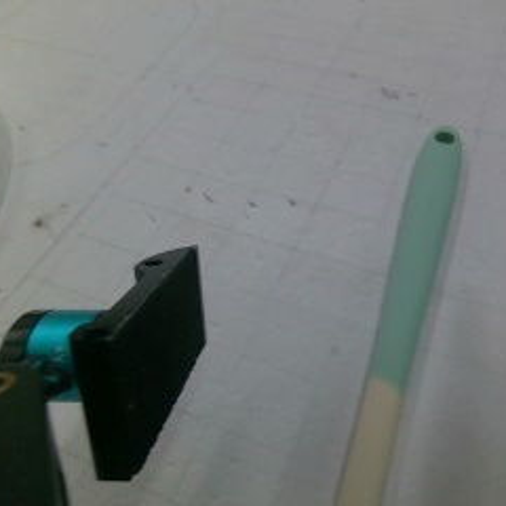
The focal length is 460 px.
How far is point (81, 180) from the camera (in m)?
0.172
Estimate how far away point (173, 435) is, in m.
0.116
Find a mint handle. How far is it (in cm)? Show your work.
Location: (414, 264)
Edge pixels: (381, 313), (424, 323)
Span in the image = sqrt((424 - 381)^2 + (323 - 313)^2) = 44 px
Actual span: about 1.3 cm
Distance = focal length * actual span / span in the image = 460 * 1.3 / 44 = 13.6 cm
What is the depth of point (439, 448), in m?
0.113
